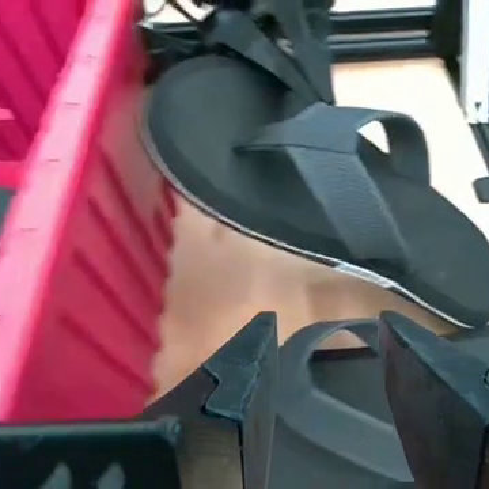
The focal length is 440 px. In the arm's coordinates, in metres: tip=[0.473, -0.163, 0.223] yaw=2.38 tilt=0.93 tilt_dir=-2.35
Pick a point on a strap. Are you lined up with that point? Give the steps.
Strap: at (315, 136)
Where the gripper would land if it went straight down: (301, 454)
Offset right in the image: about 0.006 m
Offset up in the image: about 0.130 m
Image right, in the arm's axes = (cos(yaw), sin(yaw)) = (cos(2.38), sin(2.38)) = (-0.724, 0.690)
Image up, in the arm's axes = (-sin(yaw), cos(yaw)) = (-0.690, -0.724)
Move = offset right * image right + offset up * image up = 0.006 * (-0.724, 0.690) + 0.130 * (-0.690, -0.724) = (-0.094, -0.090) m
Goal = tip + move = (0.473, -0.163) + (-0.094, -0.090) = (0.379, -0.253) m
Length of the move = sqrt((-0.094)^2 + (-0.090)^2) = 0.130 m
Lined up (within 0.02 m)? 0.130 >= 0.02, so no
